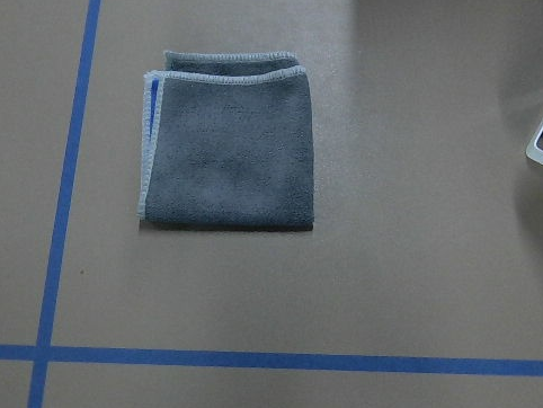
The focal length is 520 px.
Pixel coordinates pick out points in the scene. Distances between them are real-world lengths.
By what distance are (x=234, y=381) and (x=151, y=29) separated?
282mm

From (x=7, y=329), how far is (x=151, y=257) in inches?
4.37

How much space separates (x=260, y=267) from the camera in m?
0.365

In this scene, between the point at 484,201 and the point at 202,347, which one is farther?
the point at 484,201

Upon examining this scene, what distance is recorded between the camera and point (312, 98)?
0.404 m

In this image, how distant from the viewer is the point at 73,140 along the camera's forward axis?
0.396 metres

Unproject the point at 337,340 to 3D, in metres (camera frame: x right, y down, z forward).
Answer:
(0.044, 0.092, 0.350)

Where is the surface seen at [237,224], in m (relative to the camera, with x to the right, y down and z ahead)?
(-0.025, 0.015, 0.374)

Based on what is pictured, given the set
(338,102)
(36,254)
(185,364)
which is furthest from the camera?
(338,102)

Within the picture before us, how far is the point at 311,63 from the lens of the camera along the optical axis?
41.3cm

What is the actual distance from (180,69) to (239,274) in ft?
0.535

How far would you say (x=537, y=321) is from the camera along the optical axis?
0.353 m

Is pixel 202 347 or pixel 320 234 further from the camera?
pixel 320 234

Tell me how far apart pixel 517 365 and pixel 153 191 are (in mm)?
272

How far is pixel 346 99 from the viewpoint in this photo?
403mm

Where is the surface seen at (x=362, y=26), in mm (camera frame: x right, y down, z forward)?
(72, -141, 422)

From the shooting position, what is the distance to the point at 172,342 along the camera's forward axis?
351 mm

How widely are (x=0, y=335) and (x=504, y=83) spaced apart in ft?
1.348

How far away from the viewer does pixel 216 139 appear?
38.3 cm

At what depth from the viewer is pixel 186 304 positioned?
0.358m

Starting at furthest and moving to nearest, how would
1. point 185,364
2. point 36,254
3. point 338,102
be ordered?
point 338,102 > point 36,254 > point 185,364

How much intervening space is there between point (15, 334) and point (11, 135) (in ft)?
0.498
